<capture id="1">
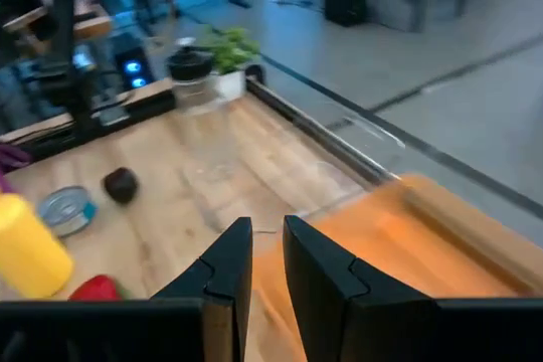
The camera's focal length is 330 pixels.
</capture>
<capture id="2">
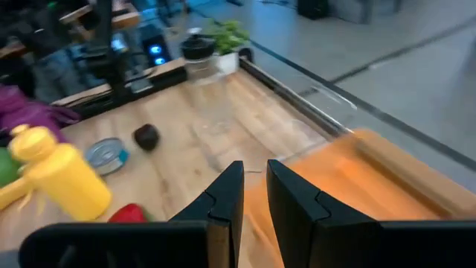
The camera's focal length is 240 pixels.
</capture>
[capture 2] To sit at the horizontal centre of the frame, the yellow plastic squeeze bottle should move right.
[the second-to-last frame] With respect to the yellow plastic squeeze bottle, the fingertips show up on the right side of the frame.
